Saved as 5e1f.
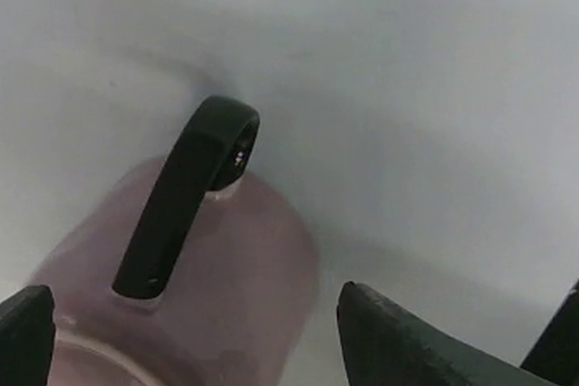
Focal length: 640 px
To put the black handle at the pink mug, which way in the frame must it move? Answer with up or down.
Down.
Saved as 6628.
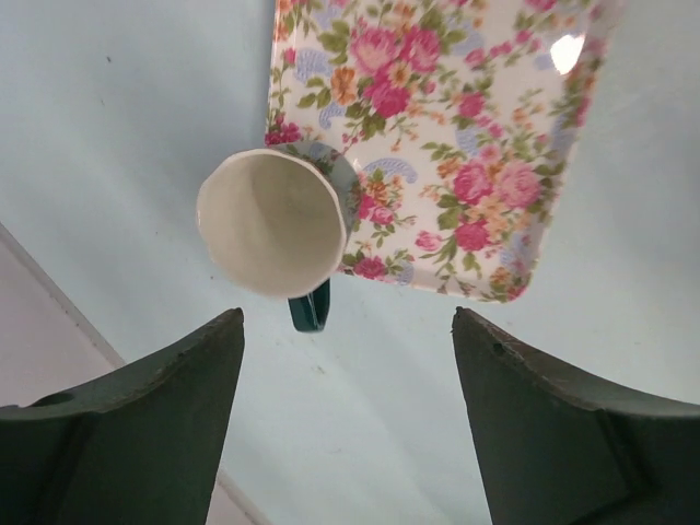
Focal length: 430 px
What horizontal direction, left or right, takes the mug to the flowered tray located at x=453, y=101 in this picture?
Right.
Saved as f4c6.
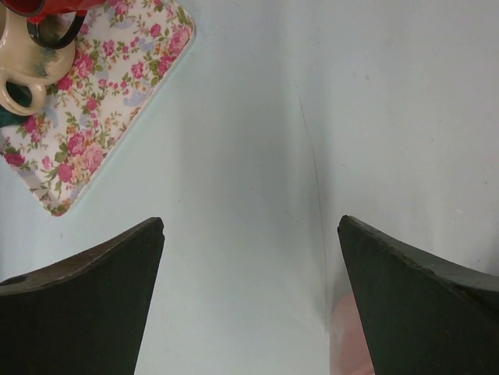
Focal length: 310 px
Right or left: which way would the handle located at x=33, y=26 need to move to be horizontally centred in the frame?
Right.
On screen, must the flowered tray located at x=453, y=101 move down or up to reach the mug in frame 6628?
Down.
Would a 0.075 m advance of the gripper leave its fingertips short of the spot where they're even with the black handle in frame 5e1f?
No.
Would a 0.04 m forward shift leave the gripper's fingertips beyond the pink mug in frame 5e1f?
Yes.
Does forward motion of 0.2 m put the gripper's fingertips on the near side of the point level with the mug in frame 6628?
No.
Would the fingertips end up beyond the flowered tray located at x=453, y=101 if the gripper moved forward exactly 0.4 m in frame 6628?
Yes.
